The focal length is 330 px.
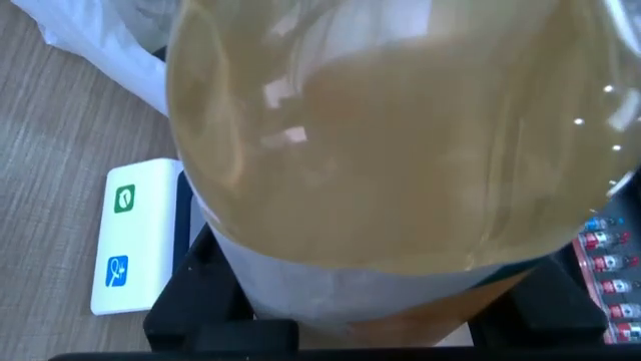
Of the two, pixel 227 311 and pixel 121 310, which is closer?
pixel 227 311

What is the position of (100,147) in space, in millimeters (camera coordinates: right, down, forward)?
(-158, -22, 234)

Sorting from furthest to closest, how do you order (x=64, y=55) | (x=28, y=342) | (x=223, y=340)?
(x=64, y=55) → (x=28, y=342) → (x=223, y=340)

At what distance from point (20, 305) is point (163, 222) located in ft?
0.267

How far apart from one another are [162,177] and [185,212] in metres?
0.027

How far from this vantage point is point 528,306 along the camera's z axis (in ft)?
0.224

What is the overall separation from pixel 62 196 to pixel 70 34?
9.7 cm

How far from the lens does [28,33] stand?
20.7 cm

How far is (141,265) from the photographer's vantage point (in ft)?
0.649

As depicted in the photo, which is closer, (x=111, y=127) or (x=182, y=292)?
(x=182, y=292)

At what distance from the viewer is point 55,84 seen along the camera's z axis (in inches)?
8.47

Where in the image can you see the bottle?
(402,130)

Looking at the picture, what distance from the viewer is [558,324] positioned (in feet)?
0.212

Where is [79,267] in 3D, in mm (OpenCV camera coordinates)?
(-151, 56, 204)

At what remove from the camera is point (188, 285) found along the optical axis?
3.03 inches

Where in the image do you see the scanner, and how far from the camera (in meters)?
(139, 250), 0.201 meters

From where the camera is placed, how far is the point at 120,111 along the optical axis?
10.03 inches

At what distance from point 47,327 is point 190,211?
99 mm

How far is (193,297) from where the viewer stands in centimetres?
7.4
